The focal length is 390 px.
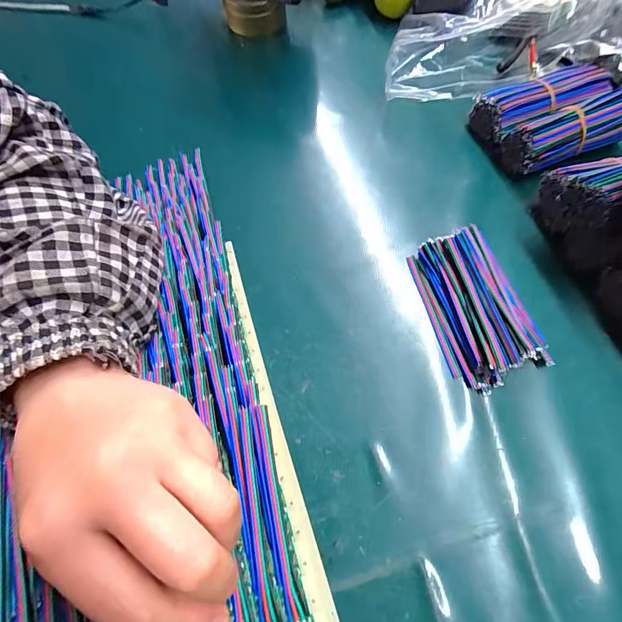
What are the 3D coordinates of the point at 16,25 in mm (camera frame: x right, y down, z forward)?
(-357, -346, 466)

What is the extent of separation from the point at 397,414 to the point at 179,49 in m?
0.468

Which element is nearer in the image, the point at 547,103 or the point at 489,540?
the point at 489,540

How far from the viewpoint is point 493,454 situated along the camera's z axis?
0.770 ft

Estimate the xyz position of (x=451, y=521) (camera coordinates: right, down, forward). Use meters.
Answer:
(0.081, 0.121, 0.222)

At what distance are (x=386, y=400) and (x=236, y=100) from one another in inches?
15.55

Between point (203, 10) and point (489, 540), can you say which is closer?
point (489, 540)

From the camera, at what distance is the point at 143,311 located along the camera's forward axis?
0.224 metres

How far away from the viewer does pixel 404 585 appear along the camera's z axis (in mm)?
211

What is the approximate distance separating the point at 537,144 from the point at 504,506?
25.6cm

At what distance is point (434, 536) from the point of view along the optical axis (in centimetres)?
21.9

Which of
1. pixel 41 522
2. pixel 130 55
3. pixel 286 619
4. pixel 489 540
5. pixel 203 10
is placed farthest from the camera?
pixel 130 55

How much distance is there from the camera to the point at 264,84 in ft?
1.424

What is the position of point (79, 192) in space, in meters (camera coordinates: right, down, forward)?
(-0.155, -0.079, 0.257)

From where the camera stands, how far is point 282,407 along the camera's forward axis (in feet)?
0.831

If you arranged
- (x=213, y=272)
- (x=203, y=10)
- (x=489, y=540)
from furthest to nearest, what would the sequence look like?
(x=203, y=10) > (x=213, y=272) > (x=489, y=540)

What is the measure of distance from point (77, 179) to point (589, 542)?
1.239ft

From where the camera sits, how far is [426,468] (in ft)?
0.768

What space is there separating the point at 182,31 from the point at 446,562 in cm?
55.1

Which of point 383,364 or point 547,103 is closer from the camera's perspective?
point 383,364

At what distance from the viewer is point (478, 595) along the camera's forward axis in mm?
206

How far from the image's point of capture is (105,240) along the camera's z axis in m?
0.221

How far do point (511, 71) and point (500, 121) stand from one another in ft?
0.326
